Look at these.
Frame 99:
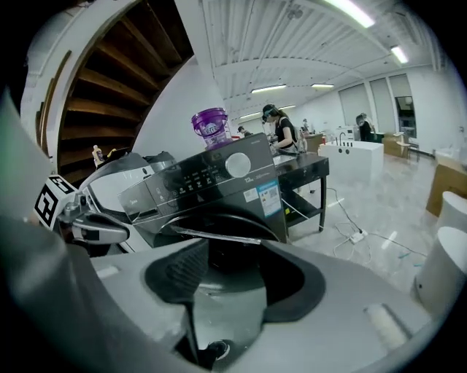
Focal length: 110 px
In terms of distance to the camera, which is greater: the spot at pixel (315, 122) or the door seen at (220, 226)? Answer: the spot at pixel (315, 122)
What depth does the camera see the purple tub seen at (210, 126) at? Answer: roughly 417 mm
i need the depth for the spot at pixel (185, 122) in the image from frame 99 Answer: roughly 1398 mm
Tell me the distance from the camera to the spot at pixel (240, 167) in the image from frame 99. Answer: roughly 277 mm
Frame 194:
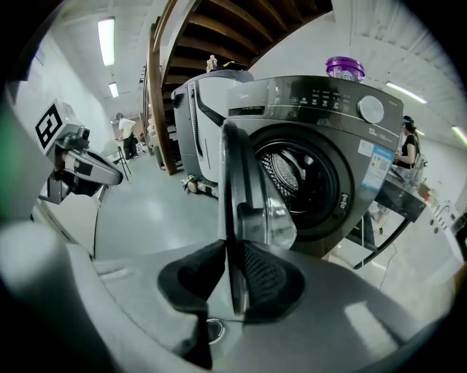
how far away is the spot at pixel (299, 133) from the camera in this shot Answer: roughly 271 mm
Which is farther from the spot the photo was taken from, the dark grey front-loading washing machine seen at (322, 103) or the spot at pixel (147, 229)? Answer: the spot at pixel (147, 229)
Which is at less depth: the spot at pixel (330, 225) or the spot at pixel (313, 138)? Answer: the spot at pixel (313, 138)
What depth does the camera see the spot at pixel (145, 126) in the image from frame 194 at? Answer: roughly 2056 mm
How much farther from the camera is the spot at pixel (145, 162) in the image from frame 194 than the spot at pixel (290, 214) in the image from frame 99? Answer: 1241 mm
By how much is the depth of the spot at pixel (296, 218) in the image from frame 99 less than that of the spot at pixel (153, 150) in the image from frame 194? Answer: 658 mm
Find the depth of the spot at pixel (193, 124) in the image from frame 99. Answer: roughly 440 mm
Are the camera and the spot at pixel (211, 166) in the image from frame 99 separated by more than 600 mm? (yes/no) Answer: no
